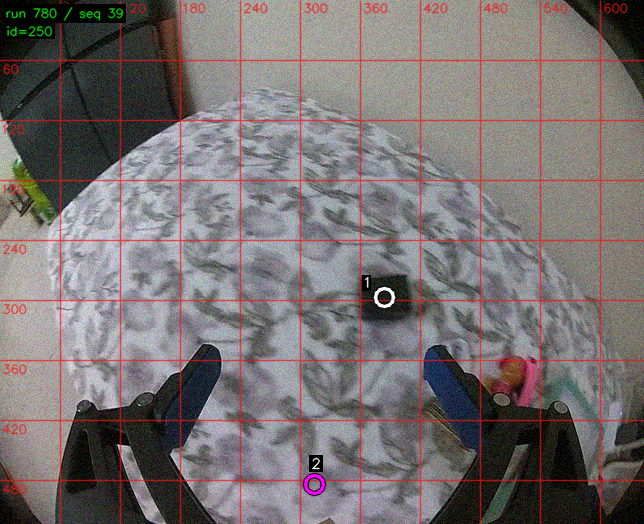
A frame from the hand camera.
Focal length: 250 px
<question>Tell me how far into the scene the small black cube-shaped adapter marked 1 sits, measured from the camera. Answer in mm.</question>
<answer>236</answer>
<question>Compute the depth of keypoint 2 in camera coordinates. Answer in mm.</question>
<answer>170</answer>
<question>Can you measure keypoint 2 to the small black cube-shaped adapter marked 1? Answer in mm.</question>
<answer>197</answer>
